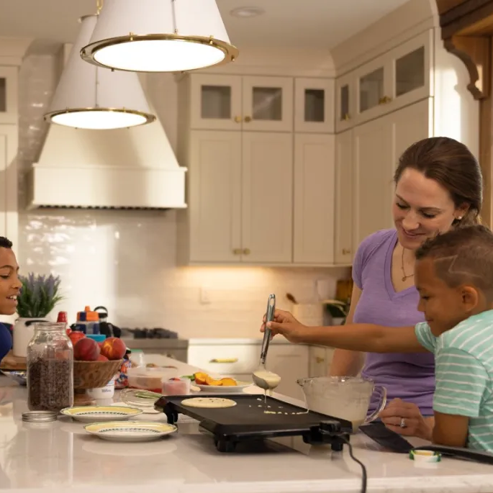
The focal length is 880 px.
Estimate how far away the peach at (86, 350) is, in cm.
231.2
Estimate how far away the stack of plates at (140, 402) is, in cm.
242.2
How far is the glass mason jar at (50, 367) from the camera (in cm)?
215.6
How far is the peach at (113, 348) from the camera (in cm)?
237.3
